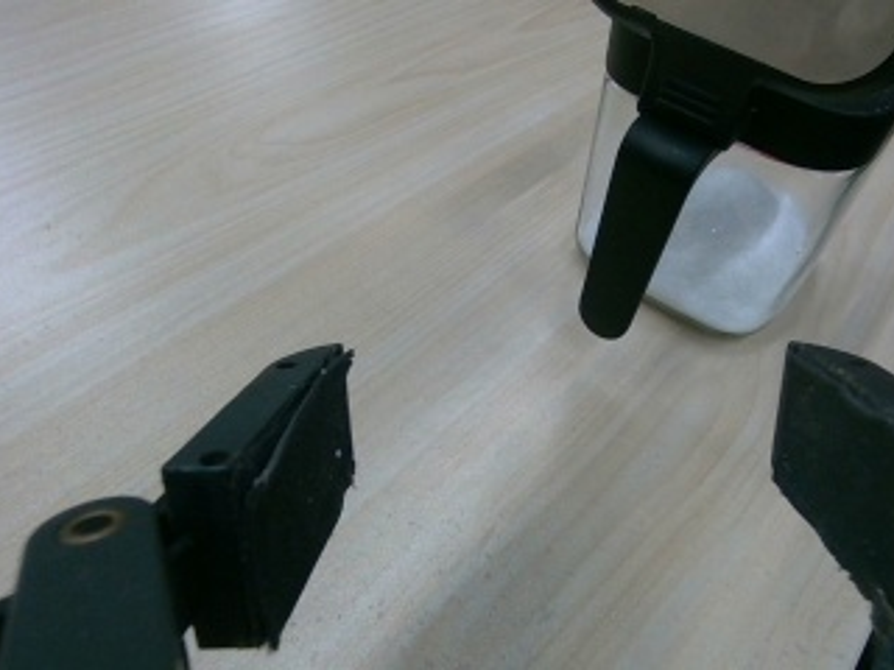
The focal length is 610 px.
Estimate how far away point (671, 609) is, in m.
0.143
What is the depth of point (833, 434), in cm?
8.5
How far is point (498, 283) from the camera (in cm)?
20.5
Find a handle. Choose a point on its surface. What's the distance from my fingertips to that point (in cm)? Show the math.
Where the fingertips would meet: pixel (568, 375), depth ≈ 11.4 cm
Handle: pixel (666, 154), depth ≈ 13.1 cm
Forward = object depth - fingertip depth = 13.1 - 11.4 = 1.7 cm
Right of the fingertips ≈ 2.3 cm
Down from the fingertips ≈ -4.7 cm
Straight-line distance = √(forward² + right² + down²) = √(1.7² + 2.3² + (-4.7)²) = 5.5 cm
